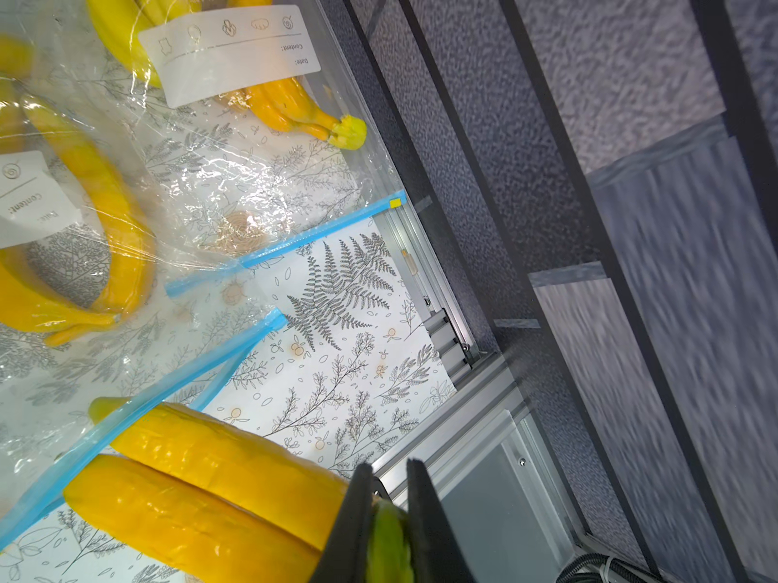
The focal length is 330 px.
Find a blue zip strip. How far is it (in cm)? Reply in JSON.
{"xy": [184, 284], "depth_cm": 30.6}
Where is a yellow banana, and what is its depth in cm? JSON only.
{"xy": [125, 292], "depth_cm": 28.8}
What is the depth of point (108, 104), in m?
0.29
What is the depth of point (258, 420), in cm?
32.1
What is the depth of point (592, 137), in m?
0.23
